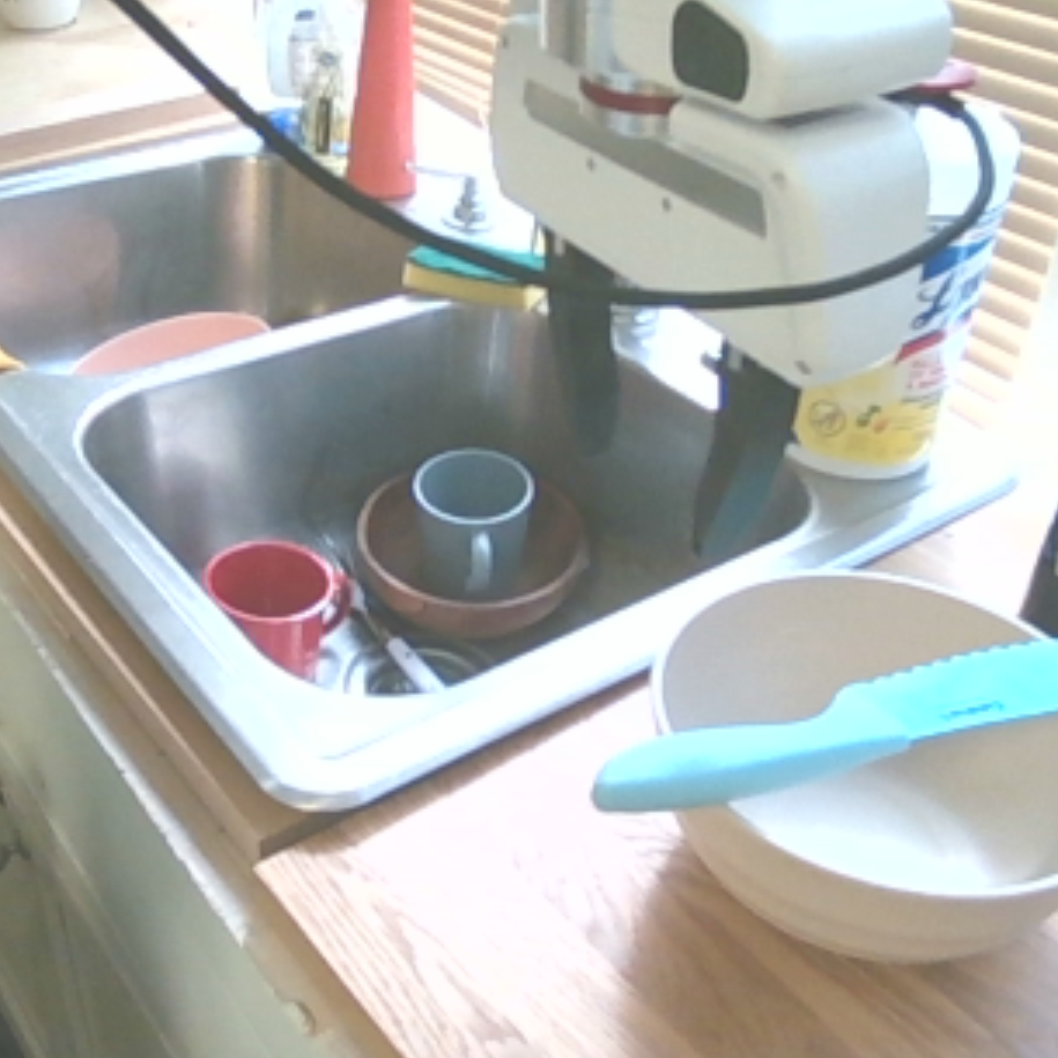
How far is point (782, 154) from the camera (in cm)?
37.3
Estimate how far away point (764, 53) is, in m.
0.358
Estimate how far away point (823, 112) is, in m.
0.375
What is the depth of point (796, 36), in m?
0.358
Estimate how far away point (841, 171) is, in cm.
37.2
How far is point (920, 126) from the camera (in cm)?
37.9
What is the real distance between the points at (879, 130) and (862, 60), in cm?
2.1
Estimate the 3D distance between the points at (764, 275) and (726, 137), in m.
0.043
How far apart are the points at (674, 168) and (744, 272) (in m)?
0.047
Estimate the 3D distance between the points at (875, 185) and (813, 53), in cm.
4.2
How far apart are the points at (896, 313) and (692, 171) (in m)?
0.079
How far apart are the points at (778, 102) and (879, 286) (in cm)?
6.4
